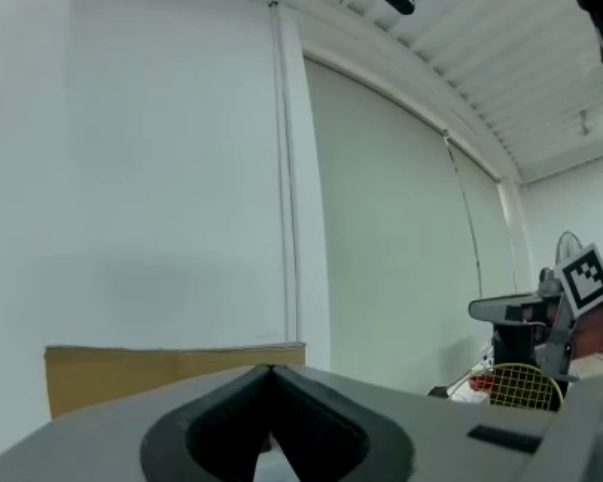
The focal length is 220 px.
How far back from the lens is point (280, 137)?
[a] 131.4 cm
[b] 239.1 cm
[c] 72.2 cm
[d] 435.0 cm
[c] 72.2 cm
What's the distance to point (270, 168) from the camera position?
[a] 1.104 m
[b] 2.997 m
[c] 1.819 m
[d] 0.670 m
[d] 0.670 m
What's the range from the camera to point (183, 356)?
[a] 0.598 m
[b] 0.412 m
[b] 0.412 m
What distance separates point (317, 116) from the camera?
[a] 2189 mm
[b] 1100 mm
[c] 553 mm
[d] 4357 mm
[b] 1100 mm
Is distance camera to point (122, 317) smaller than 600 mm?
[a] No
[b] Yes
[b] Yes
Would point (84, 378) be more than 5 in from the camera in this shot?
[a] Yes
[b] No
[a] Yes
